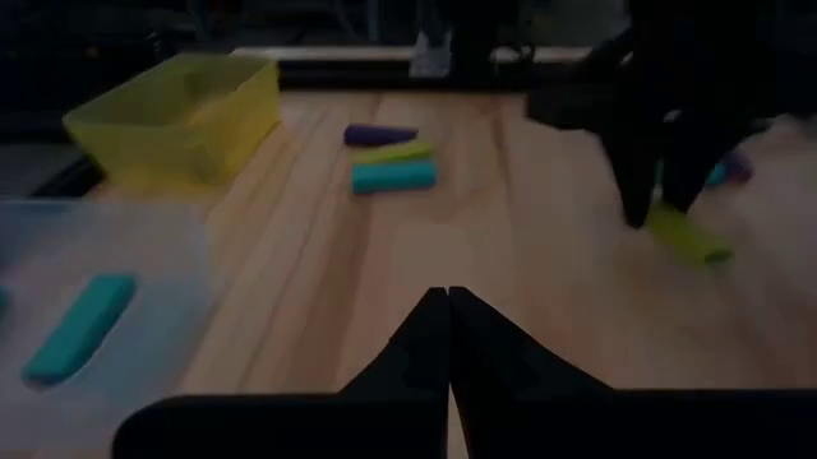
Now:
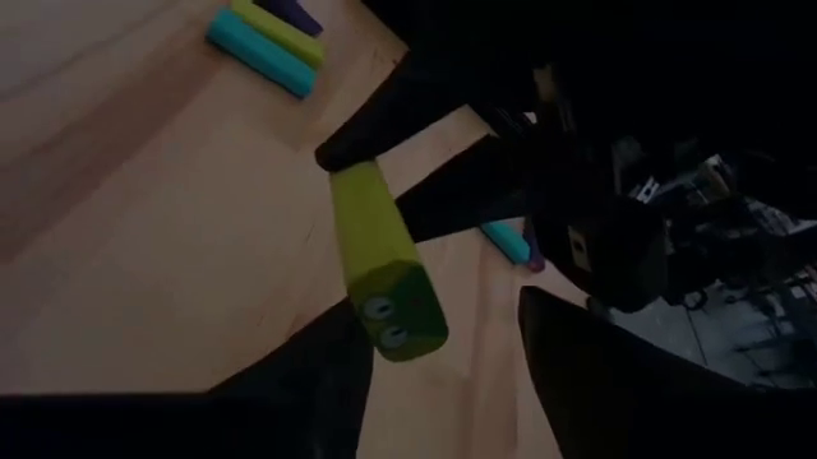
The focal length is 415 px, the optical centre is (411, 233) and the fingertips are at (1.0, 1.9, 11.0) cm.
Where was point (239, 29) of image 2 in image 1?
[369, 172]
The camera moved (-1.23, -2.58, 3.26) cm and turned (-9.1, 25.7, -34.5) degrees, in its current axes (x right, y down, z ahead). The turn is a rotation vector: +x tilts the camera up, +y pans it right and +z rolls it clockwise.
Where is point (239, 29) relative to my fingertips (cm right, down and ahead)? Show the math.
Match in image 1: (369, 172)
Lens distortion: small, but there's too little parallax to triangulate reliably
Estimated depth ≈ 28.0 cm
Right of the camera ≈ -11.7 cm
Down from the camera ≈ -13.9 cm
From the fingertips = (right, down, depth) − fingertips = (-11.7, -13.9, 28.0) − (1.0, 1.9, 11.0) = (-12.7, -15.8, 17.0) cm
Is that point where the fingertips would close? no
